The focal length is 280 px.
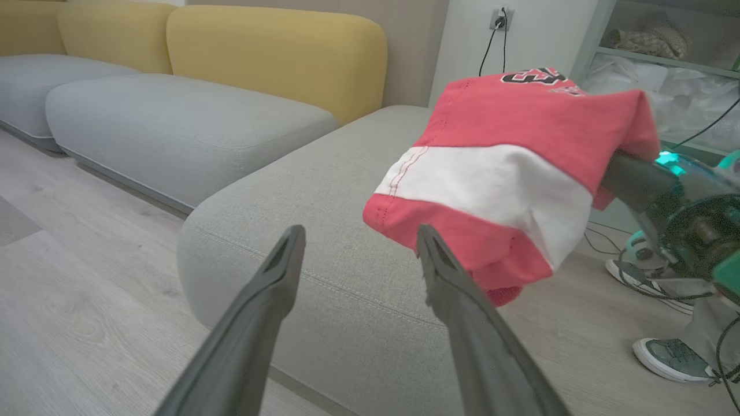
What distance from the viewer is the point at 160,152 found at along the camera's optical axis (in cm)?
84.1

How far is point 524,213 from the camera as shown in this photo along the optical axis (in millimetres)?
137

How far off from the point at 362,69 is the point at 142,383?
1.138m

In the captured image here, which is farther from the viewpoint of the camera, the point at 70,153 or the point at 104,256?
the point at 70,153

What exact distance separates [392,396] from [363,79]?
3.521 feet

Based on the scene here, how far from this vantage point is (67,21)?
172.7 cm

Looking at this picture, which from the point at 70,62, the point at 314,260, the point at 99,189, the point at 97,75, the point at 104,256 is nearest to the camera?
the point at 314,260

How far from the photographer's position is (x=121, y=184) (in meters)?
1.135

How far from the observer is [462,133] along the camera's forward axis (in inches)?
6.74

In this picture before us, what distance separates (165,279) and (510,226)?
908mm

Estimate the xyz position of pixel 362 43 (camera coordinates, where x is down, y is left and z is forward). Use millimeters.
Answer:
(-594, 21, 1077)

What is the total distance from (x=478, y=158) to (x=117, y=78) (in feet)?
5.267

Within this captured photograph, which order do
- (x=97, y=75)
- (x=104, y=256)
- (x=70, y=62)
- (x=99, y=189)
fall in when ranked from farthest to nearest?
1. (x=70, y=62)
2. (x=97, y=75)
3. (x=99, y=189)
4. (x=104, y=256)

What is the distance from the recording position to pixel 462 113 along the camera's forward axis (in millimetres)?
182

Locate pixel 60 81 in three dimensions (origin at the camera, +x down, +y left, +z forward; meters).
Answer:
(-0.509, 1.328, 1.146)

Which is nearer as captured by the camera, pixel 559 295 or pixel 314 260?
pixel 314 260

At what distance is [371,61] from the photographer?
44.99 inches

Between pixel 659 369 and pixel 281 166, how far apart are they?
1030 mm

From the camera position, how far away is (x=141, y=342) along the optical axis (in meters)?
0.610

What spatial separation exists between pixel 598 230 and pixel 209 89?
5.689ft

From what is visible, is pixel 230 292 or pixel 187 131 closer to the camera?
pixel 230 292

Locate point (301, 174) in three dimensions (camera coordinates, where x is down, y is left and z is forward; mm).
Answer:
(-49, 136, 583)

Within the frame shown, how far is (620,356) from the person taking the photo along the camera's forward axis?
2.261 ft
